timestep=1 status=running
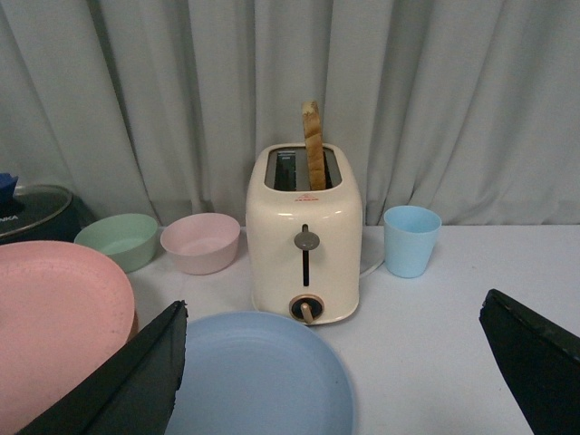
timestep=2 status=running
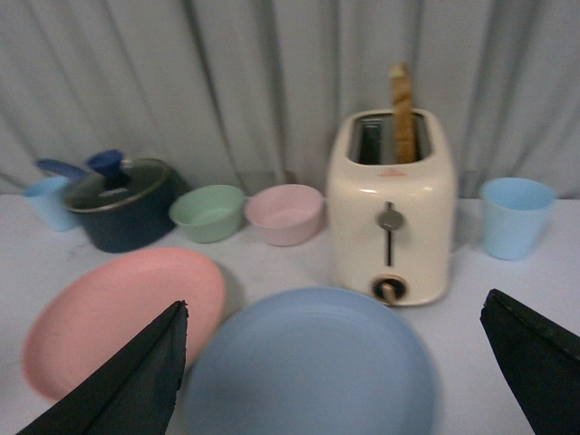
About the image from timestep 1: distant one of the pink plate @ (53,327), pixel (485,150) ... pixel (485,150)
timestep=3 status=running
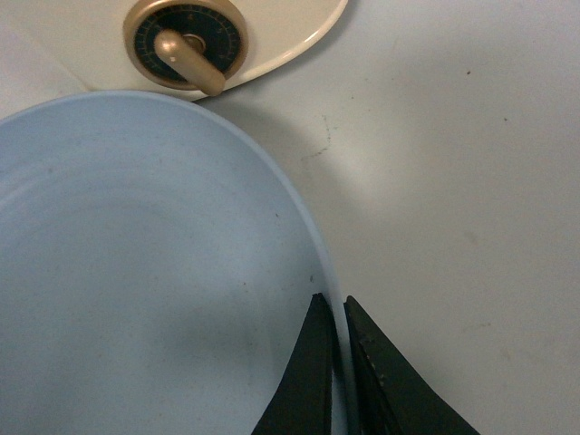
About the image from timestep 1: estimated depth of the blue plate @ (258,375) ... 37.2 cm
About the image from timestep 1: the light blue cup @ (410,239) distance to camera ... 46.9 cm
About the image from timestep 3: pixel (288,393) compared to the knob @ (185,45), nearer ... pixel (288,393)
